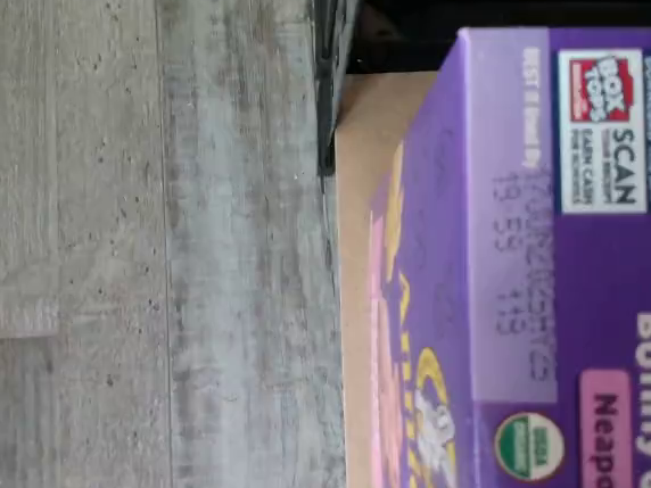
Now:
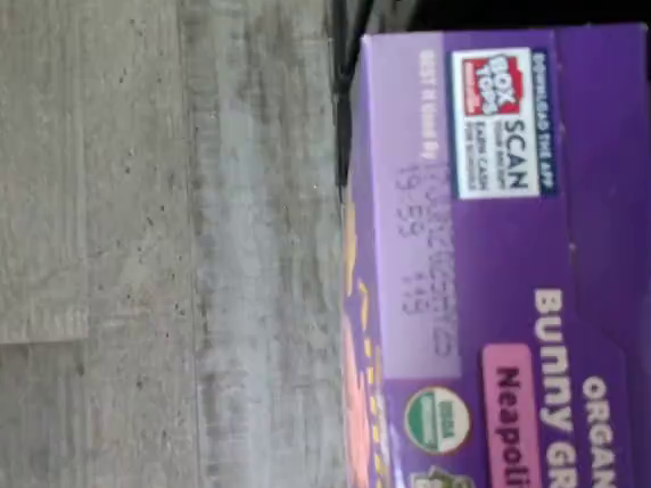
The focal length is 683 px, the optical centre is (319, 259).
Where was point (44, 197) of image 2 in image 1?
[15, 187]
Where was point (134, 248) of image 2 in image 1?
[107, 241]
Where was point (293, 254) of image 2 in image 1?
[272, 247]
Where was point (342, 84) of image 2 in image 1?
[322, 70]
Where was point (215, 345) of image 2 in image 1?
[190, 341]
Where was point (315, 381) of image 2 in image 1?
[294, 379]
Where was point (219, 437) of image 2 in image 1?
[192, 437]
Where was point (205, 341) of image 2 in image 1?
[179, 338]
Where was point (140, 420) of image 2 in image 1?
[111, 419]
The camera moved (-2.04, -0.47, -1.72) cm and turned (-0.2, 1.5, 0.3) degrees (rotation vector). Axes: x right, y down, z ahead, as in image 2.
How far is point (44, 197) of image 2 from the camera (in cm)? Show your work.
Match in image 1: (15, 187)
Lens distortion: small
Without the rotation = (15, 187) rotated by (0.2, -1.5, -0.3) degrees = (-7, 185)
Parallax in x = -7 - 44 = -51 px
Pixels from centre = -7 - 319 = -326 px
Depth = (focal length * move right - pixels from centre * move ahead) / parallax = (683 * (-2.04) - (-326) * (-1.72)) / (-51) = (-1393.32 - 560.72) / (-51) = -1954.04 / (-51) = 38.3 cm
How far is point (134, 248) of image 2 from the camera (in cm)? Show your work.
Match in image 1: (107, 241)
Lens distortion: small
Without the rotation = (107, 241) rotated by (0.2, -1.5, -0.3) degrees = (87, 240)
Parallax in x = 87 - 134 = -47 px
Pixels from centre = 87 - 319 = -232 px
Depth = (focal length * move right - pixels from centre * move ahead) / parallax = (683 * (-2.04) - (-232) * (-1.72)) / (-47) = (-1393.32 - 399.04) / (-47) = -1792.36 / (-47) = 38.1 cm
